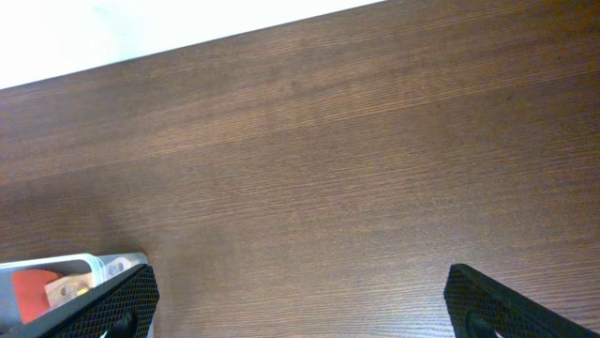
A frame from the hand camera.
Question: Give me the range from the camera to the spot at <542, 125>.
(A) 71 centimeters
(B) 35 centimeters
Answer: (B)

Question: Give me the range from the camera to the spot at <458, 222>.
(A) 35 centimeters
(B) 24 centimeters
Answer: (A)

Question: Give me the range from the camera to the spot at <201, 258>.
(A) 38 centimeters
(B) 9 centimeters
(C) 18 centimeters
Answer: (A)

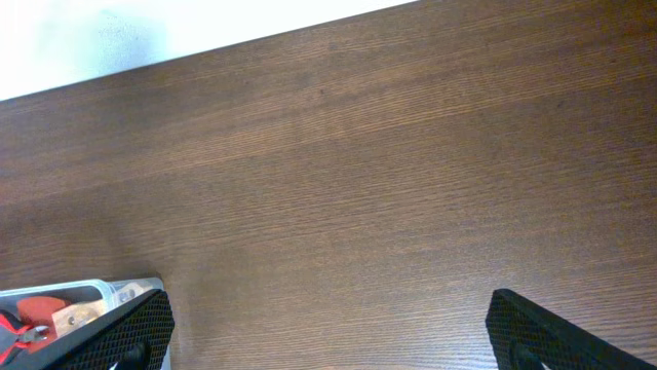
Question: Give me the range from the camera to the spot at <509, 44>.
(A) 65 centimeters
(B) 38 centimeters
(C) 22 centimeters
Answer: (B)

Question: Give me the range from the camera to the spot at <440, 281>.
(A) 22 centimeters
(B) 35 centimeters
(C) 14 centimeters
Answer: (B)

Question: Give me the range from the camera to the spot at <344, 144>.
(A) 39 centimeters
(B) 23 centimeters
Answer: (A)

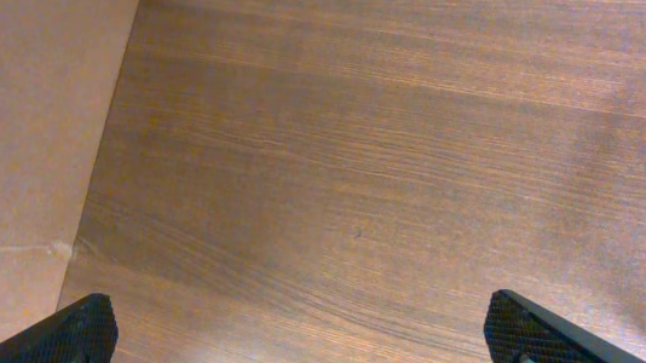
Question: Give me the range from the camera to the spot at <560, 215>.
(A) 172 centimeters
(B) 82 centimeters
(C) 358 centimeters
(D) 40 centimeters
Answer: (D)

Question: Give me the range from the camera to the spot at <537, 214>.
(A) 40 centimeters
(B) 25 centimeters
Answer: (A)

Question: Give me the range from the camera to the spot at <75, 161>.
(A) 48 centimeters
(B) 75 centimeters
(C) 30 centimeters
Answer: (A)

